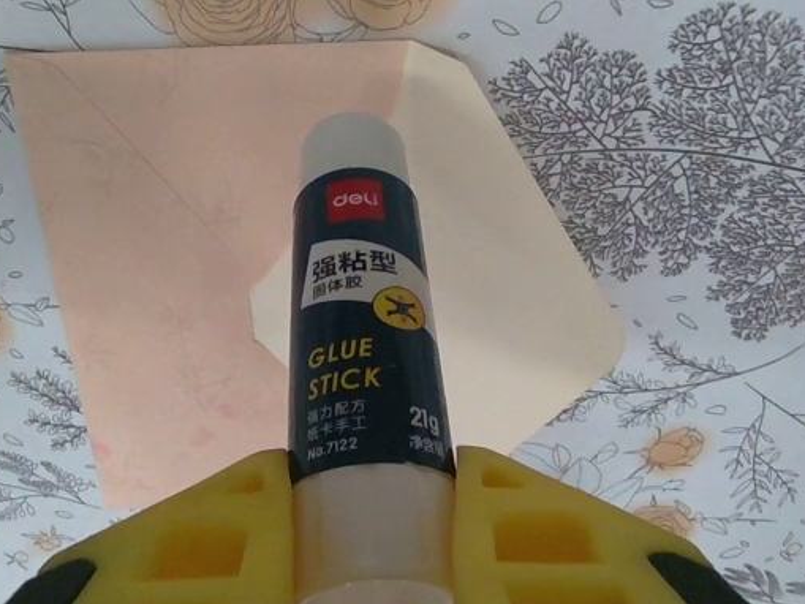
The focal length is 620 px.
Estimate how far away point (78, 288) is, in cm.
19.6
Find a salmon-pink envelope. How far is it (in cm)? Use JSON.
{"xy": [165, 152], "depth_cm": 17.9}
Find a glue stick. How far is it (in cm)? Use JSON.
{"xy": [374, 468], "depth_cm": 7.9}
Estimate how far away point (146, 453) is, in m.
0.220
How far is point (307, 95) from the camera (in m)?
0.173
